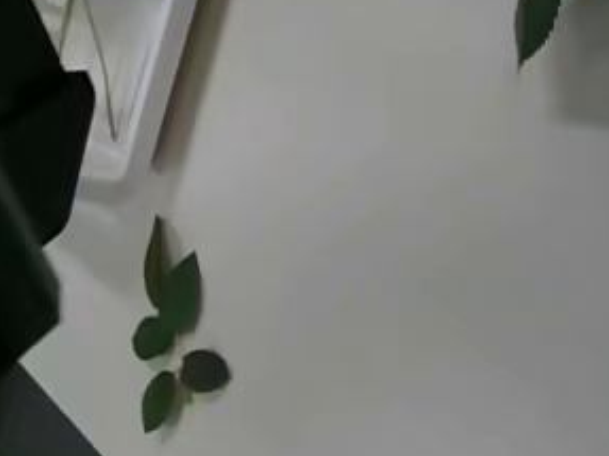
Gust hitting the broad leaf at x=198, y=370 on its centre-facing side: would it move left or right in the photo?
left
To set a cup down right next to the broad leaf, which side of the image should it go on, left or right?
left
